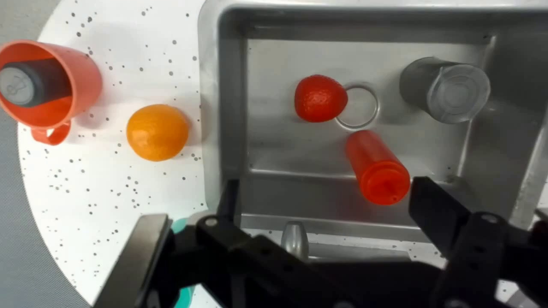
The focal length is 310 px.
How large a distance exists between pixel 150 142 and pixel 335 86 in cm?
15.3

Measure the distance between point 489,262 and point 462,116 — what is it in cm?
17.7

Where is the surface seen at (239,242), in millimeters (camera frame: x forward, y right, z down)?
(97, -10, 27)

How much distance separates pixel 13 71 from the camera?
0.184 m

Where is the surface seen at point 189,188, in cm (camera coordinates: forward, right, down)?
(26.6, -7.1, 2.9)

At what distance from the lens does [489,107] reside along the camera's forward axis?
252 mm

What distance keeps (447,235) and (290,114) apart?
0.199 metres

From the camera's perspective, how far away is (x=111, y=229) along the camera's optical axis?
0.289 metres

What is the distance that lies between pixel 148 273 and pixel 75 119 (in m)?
0.222

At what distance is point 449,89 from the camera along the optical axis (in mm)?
221

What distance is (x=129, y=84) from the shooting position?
0.240 metres

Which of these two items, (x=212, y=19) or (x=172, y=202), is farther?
(x=172, y=202)

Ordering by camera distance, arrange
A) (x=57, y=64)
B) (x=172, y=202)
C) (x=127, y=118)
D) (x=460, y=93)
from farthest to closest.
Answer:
(x=172, y=202)
(x=127, y=118)
(x=460, y=93)
(x=57, y=64)

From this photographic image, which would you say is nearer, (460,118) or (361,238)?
(460,118)

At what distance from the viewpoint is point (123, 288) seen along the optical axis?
0.078 m

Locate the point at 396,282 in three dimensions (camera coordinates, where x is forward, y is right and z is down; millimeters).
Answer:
(84, 33, 34)

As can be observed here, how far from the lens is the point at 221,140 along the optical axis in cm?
24.8

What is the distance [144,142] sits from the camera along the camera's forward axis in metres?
0.211

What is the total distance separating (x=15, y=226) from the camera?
40.6cm

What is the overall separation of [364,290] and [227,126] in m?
0.197

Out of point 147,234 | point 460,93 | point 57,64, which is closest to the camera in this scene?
point 147,234

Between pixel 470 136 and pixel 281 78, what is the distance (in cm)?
17.8

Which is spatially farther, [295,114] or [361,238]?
[295,114]
